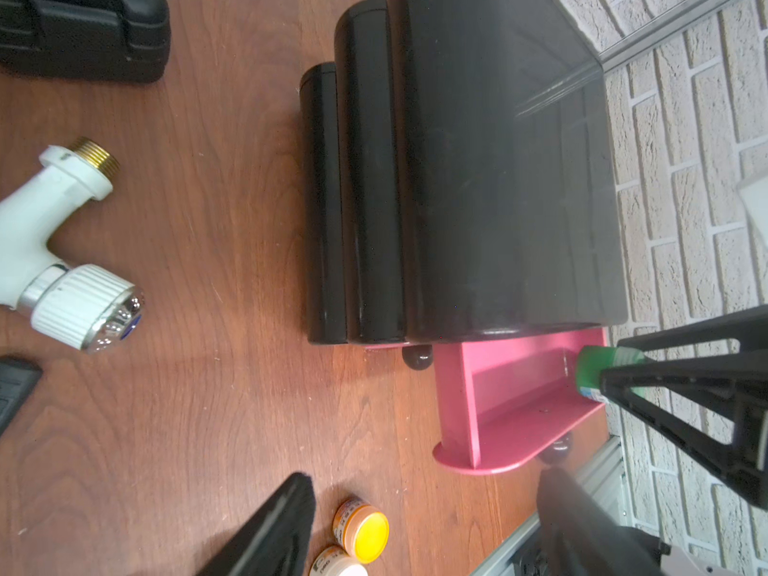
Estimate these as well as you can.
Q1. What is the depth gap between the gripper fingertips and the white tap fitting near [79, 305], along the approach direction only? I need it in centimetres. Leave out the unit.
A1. 7.2

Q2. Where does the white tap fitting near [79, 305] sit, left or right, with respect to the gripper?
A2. left

